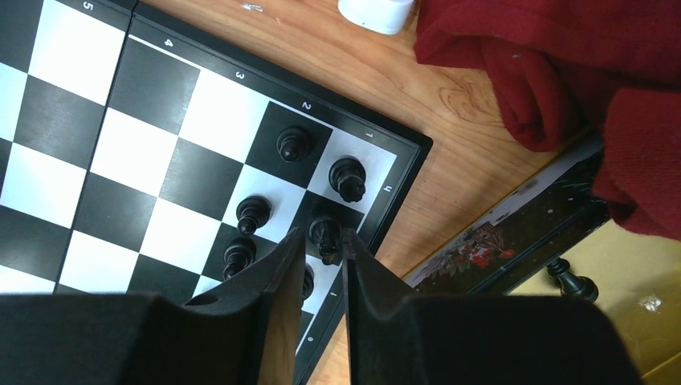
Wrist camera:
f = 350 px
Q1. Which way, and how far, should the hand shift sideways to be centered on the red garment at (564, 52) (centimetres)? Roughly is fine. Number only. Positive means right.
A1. +8

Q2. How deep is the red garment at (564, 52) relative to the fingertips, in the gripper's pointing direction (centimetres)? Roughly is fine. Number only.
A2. 3

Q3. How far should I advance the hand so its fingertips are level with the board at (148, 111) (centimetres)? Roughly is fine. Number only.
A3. 4

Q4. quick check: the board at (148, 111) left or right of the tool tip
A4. left

